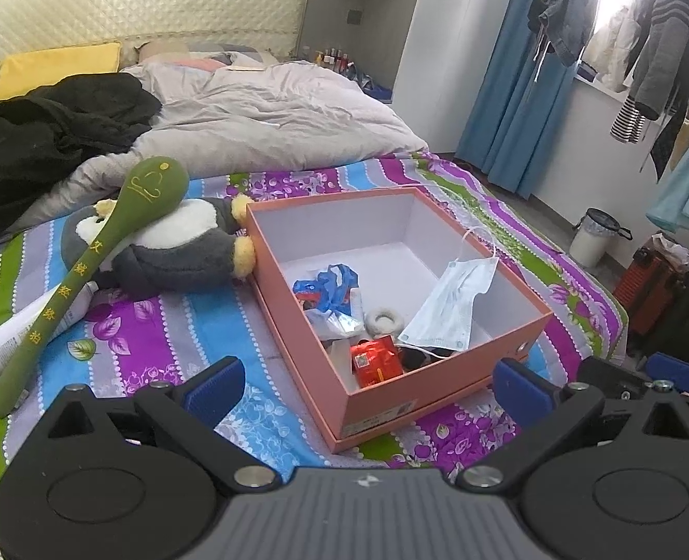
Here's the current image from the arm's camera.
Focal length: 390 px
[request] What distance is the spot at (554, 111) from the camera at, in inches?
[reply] 75.8 inches
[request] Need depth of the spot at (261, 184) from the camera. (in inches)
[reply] 31.3 inches
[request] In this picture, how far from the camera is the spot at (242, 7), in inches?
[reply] 62.3 inches
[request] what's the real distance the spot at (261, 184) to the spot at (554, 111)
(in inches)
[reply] 78.6 inches
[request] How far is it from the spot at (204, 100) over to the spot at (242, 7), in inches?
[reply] 41.8 inches
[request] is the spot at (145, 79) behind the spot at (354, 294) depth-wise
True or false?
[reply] true
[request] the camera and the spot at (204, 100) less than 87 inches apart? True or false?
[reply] true
